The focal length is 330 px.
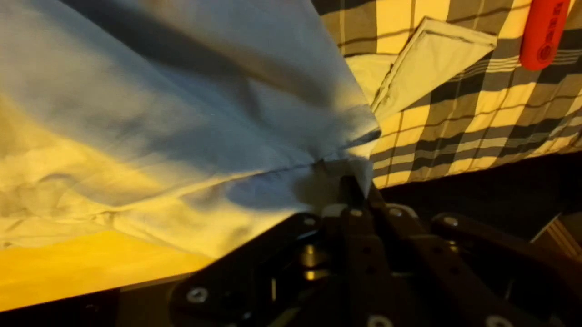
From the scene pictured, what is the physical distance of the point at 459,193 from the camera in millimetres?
1504

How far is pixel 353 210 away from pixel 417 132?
945 millimetres

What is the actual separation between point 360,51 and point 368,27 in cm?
5.4

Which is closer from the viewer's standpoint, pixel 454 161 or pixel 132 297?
pixel 454 161

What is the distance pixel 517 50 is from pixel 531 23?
0.081 metres

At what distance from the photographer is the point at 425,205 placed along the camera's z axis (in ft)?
5.027

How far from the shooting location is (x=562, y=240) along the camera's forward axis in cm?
202.0

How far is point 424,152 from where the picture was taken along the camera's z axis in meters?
1.092

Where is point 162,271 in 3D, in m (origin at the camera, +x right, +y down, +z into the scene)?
(-0.191, 0.155, 0.485)

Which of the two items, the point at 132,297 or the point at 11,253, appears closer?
the point at 11,253

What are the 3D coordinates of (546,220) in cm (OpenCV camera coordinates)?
(147.4, 32.8, 194.5)

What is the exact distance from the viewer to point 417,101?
89.6 centimetres

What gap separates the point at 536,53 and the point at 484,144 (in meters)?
0.371

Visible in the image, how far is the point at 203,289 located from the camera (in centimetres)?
8.7

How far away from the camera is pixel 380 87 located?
2.745 ft

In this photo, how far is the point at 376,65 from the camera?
788 millimetres

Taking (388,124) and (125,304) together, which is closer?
(388,124)
